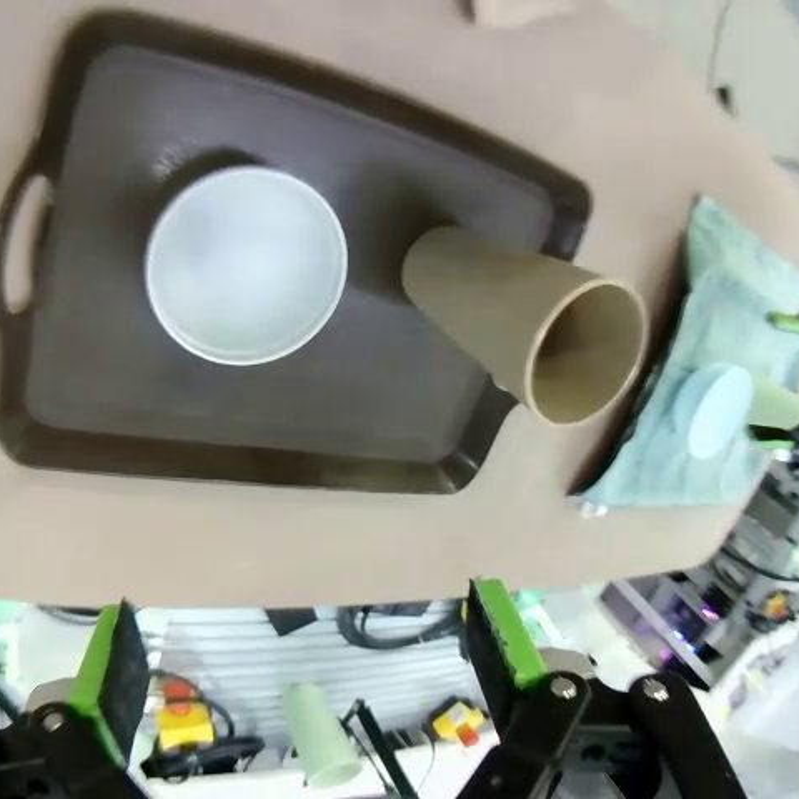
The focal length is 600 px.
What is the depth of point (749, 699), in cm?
189.8
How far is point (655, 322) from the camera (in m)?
0.564
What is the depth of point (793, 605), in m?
1.943
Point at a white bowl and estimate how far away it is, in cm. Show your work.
Pixel: (247, 258)
Edge pixels: (173, 338), (318, 193)
Span in the image = √((318 − 173)² + (338 − 193)²) = 205 px
True span ≈ 11.6 cm
Distance from the camera = focal length × true span ÷ span in the image = 600 × 11.6 ÷ 205 = 34.0 cm
